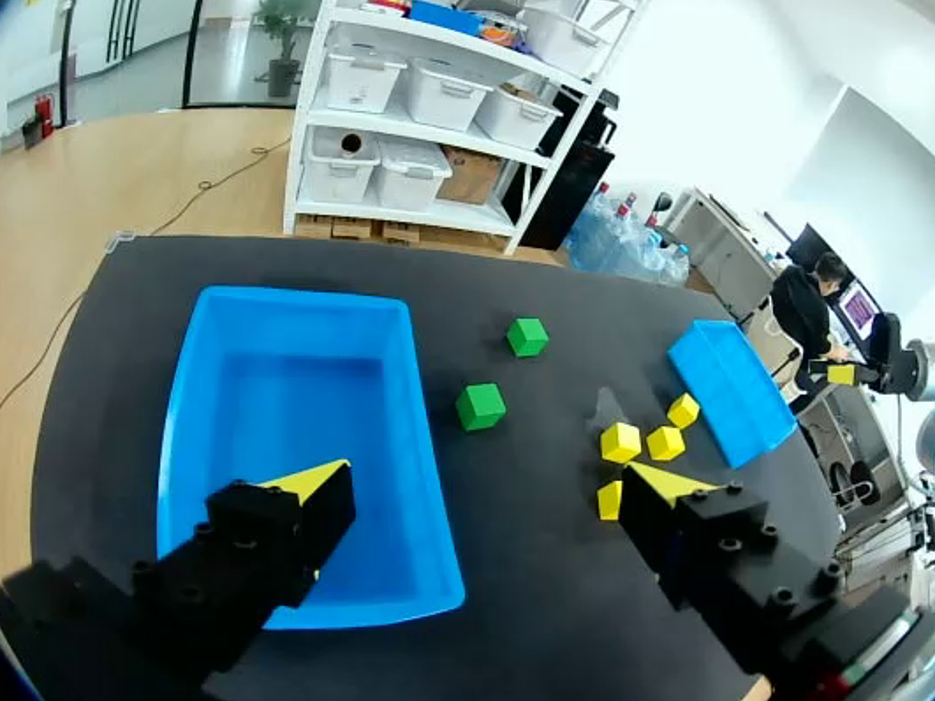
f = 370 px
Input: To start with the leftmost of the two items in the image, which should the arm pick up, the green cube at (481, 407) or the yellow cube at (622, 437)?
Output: the green cube
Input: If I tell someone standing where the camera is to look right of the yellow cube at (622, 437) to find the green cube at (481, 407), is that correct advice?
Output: no
